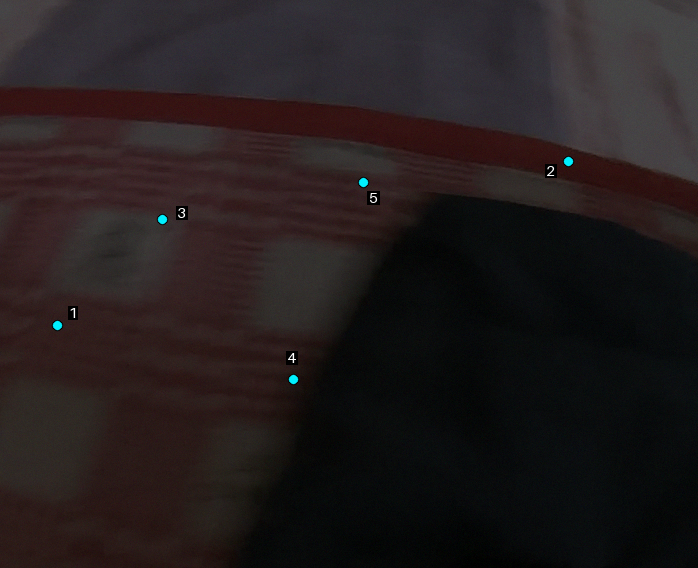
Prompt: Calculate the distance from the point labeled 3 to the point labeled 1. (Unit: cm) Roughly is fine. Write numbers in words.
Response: Five centimetres.

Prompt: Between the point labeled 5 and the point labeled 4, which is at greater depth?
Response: The point labeled 5.

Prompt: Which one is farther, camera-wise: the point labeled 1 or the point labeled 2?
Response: The point labeled 2.

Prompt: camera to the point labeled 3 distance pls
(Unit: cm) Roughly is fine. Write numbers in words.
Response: Sixteen centimetres.

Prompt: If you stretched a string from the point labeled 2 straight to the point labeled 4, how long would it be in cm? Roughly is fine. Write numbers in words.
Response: Thirteen centimetres.

